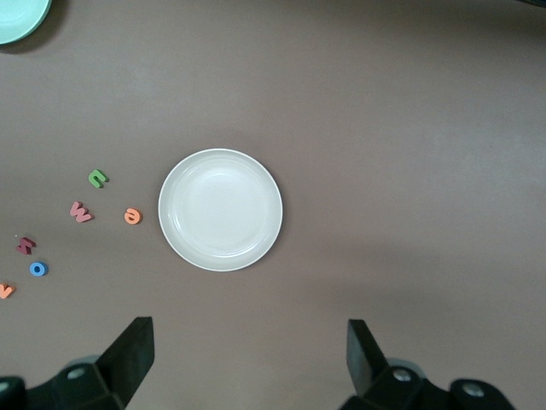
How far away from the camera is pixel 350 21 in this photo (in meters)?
0.505

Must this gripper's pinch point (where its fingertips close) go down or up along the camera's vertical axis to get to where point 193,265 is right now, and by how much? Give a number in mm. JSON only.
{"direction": "down", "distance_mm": 41}

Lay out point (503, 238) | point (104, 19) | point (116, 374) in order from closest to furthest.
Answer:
point (116, 374)
point (104, 19)
point (503, 238)

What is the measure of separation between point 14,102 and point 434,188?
0.696 m

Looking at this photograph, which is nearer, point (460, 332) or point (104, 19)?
point (104, 19)

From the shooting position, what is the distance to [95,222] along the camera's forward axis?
1.823 feet

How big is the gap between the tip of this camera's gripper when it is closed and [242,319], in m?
0.441

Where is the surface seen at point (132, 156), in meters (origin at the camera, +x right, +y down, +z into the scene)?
(-0.233, -0.081, 0.538)

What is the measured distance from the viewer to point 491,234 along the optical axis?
1.808ft

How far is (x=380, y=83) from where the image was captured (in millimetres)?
518

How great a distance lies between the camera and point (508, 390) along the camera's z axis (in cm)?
59.0

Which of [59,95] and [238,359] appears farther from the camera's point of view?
[238,359]

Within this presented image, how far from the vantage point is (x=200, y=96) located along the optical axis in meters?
0.523

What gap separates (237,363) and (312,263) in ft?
0.752

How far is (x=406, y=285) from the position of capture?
1.857 feet

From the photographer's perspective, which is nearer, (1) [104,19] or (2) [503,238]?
(1) [104,19]

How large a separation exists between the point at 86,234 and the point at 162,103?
0.843ft

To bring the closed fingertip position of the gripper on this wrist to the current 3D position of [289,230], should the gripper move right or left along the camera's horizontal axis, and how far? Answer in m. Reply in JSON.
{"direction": "right", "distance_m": 0.035}

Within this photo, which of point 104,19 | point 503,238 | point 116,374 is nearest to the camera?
point 116,374

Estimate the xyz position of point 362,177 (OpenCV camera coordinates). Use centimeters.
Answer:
(14.2, -4.8, 54.0)

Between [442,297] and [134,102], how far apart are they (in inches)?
24.04

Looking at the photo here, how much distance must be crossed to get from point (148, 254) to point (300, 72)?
391 mm

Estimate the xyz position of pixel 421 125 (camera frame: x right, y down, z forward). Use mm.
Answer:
(235, -129, 527)

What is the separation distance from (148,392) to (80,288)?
0.228 meters

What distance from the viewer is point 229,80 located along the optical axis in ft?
1.703

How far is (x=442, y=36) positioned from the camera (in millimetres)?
507

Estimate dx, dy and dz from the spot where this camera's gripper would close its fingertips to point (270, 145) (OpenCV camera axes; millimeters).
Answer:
(2, -158, 370)
